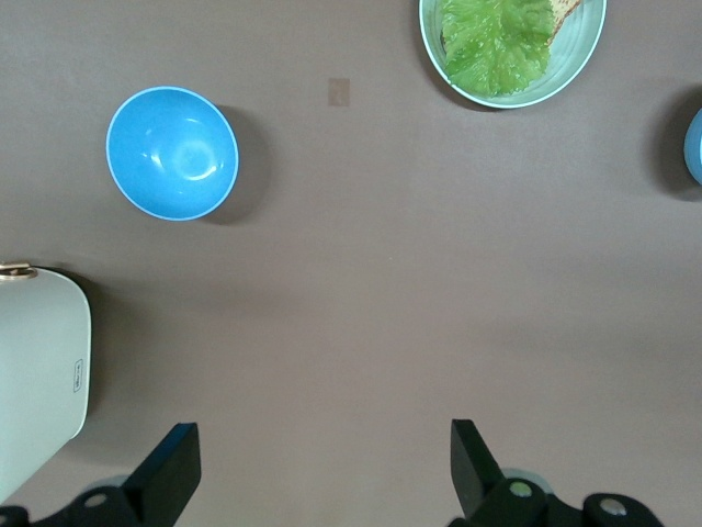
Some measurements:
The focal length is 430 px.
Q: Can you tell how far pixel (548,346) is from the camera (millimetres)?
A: 559
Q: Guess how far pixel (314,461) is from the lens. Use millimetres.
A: 588
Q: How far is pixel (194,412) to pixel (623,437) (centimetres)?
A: 59.6
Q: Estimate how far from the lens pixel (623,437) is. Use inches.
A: 23.4
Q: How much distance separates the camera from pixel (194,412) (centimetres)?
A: 56.5
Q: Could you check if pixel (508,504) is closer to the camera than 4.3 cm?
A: No
